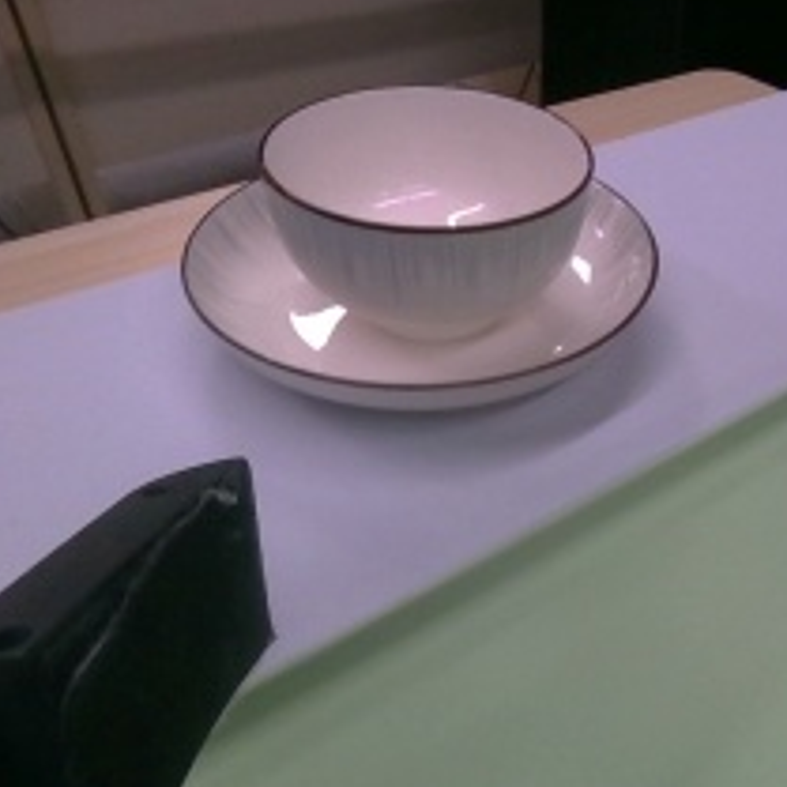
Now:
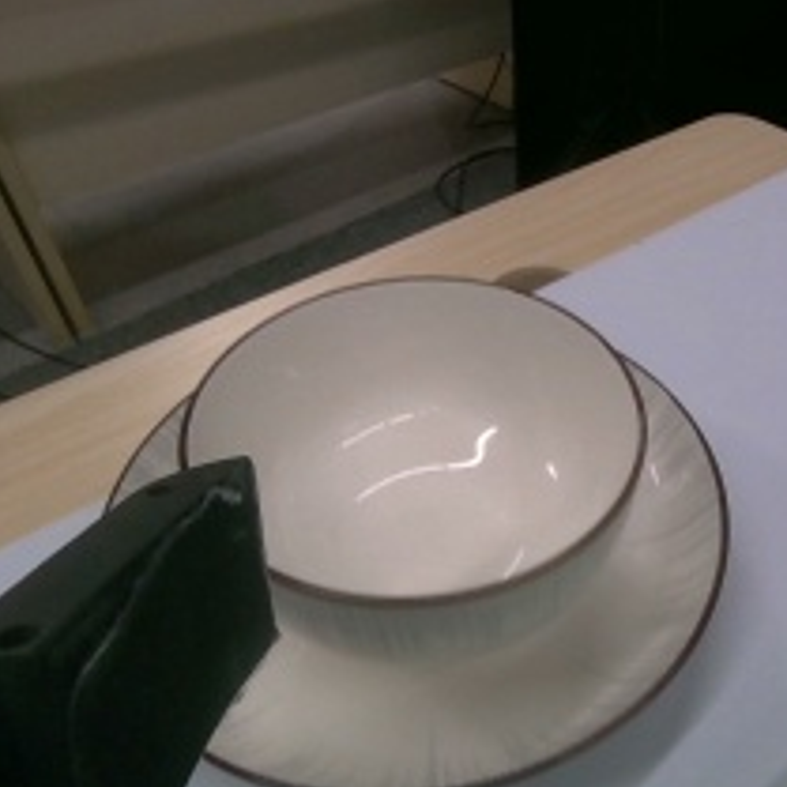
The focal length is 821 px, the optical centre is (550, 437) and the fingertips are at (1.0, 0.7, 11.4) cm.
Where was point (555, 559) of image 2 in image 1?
[513, 219]
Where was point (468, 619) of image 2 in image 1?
[453, 253]
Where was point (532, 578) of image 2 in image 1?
[497, 228]
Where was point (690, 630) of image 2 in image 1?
[623, 316]
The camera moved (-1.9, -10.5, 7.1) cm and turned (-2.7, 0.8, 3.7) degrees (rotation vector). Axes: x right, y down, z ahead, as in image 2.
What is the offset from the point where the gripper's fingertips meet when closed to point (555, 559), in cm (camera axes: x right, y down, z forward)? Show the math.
Same point in image 1: (513, 219)
Lens distortion: small
Without the rotation = (513, 219) rotated by (2.7, -0.8, -3.7) degrees = (485, 180)
Disparity in y = 180 − 559 = -379 px
Pixels from centre = 180 − 437 = -257 px
Depth = (focal length × move down − pixels from centre × move ahead) / disparity = (821 × (-10.5) − (-257) × 7.1) / (-379) = (-8620.5 − (-1824.7)) / (-379) = -6795.8 / (-379) = 17.9 cm
Right of the camera = (x − centre x) × depth / focal length = (555 − 550) × 17.9 / 821 = 0.1 cm
Down from the camera = (y − centre y) × depth / focal length = (559 − 437) × 17.9 / 821 = 2.7 cm
From the fingertips = (right, down, depth) − fingertips = (0.1, 2.7, 17.9) − (1.0, 0.7, 11.4) = (-0.9, 2.0, 6.5) cm
Between the fingers? no
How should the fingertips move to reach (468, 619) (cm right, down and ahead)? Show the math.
Same point in image 1: (453, 253)
Lens distortion: small
Without the rotation = (453, 253) rotated by (2.7, -0.8, -3.7) degrees = (427, 219)
Disparity in y = 219 − 619 = -400 px
Pixels from centre = 219 − 437 = -218 px
Depth = (focal length × move down − pixels from centre × move ahead) / disparity = (821 × (-10.5) − (-218) × 7.1) / (-400) = (-8620.5 − (-1547.8)) / (-400) = -7072.7 / (-400) = 17.7 cm
Right of the camera = (x − centre x) × depth / focal length = (468 − 550) × 17.7 / 821 = -1.8 cm
Down from the camera = (y − centre y) × depth / focal length = (619 − 437) × 17.7 / 821 = 3.9 cm
From the fingertips = (right, down, depth) − fingertips = (-1.8, 3.9, 17.7) − (1.0, 0.7, 11.4) = (-2.8, 3.2, 6.3) cm
Between the fingers? no
